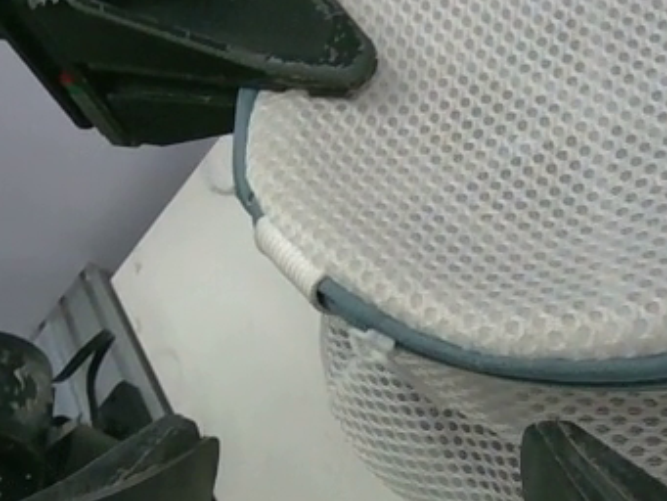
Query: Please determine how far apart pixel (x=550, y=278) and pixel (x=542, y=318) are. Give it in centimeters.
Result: 0.9 cm
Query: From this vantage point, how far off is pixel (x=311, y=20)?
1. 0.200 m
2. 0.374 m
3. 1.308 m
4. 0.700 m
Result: 1.
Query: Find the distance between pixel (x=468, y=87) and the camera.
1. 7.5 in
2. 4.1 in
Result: 1.
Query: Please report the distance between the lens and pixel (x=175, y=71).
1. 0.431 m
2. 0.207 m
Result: 2.
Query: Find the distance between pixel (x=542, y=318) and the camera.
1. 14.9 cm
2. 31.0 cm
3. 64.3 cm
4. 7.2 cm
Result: 1.
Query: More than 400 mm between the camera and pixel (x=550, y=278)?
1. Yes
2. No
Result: 2.
